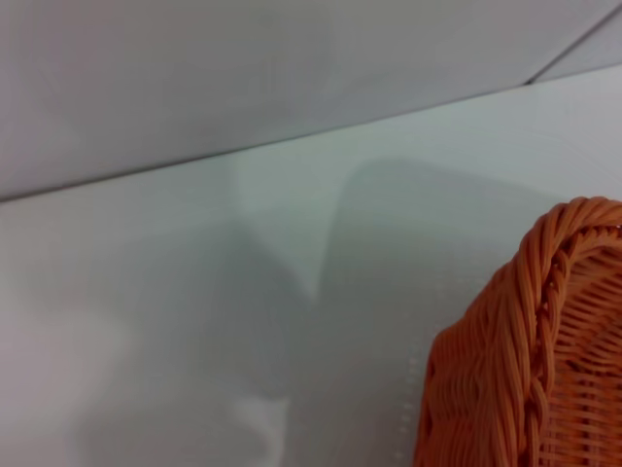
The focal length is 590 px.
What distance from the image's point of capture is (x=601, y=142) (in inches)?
13.25

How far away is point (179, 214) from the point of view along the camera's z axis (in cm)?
27.4

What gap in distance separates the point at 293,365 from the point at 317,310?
2.8 cm

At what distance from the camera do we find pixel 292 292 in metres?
0.277

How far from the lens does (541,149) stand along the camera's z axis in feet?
1.077

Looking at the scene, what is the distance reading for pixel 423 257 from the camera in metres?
0.292

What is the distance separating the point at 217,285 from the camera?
0.270 m

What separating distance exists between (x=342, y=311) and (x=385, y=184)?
0.070 m

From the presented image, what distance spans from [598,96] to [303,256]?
0.656ft

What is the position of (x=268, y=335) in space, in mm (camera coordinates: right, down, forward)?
(-16, 45, 268)

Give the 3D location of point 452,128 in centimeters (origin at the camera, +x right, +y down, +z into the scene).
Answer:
(7.9, -5.7, 31.8)

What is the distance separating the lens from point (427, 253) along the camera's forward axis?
0.293 m

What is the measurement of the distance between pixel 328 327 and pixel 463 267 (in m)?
0.075

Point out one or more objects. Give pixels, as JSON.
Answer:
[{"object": "basket", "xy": [530, 360]}]

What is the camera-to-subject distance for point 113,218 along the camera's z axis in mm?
266
